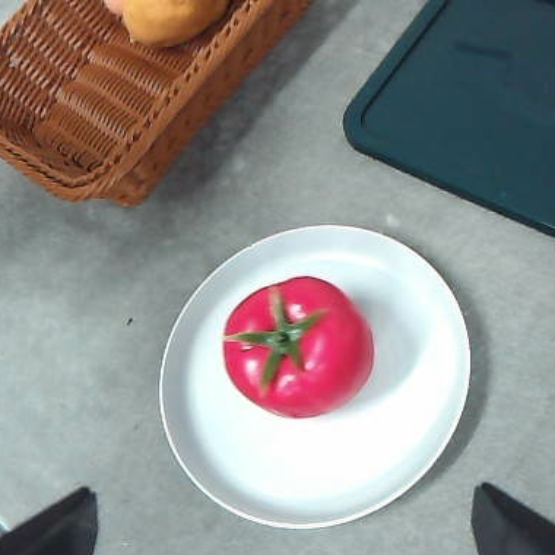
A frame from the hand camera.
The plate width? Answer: 18.5 centimeters.
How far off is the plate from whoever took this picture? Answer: 36.6 centimeters.
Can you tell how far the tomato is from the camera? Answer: 34.6 centimeters.
